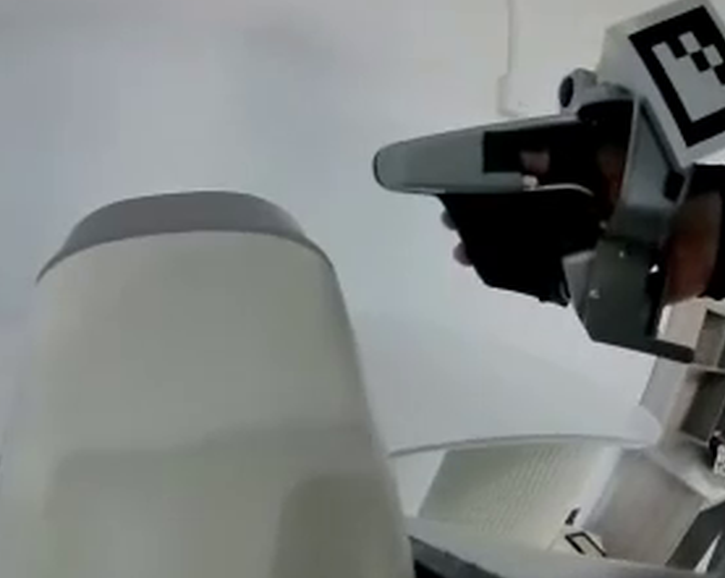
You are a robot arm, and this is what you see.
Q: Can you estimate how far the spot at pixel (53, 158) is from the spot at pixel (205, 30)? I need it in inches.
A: Approximately 16.4 in.
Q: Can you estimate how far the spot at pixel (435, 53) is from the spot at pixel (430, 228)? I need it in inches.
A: Approximately 16.0 in.
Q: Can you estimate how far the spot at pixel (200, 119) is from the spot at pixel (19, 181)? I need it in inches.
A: Approximately 16.2 in.
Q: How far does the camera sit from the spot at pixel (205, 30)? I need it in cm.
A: 70.1 cm or so.
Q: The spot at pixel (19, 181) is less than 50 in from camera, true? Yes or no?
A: yes
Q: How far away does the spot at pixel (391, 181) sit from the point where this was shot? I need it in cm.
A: 23.7 cm, roughly.
